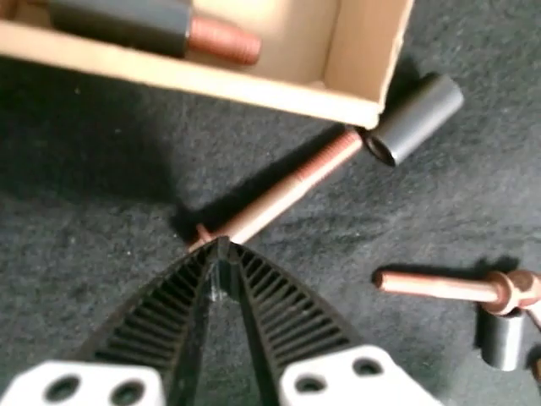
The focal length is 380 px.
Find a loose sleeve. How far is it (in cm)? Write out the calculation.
Pixel: (416, 114)
Edges: (398, 102), (430, 135)
Size in pixels = sqrt((430 - 398)^2 + (135 - 102)^2) = 46 px
Actual size: about 1.6 cm
Depth = focal length * actual size / size in pixels = 380 * 1.6 / 46 = 13.2 cm
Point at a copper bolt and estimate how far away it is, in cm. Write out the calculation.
Pixel: (283, 190)
Edges: (213, 239), (362, 143)
Size in pixels = sqrt((362 - 213)^2 + (239 - 143)^2) = 177 px
Actual size: about 6.0 cm
Depth = focal length * actual size / size in pixels = 380 * 6.0 / 177 = 12.9 cm
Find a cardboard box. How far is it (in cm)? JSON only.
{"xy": [355, 76], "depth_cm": 11.6}
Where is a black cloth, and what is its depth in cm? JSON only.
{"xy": [102, 169], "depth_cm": 12.1}
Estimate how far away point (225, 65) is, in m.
0.120
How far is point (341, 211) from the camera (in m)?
0.142
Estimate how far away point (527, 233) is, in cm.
15.9
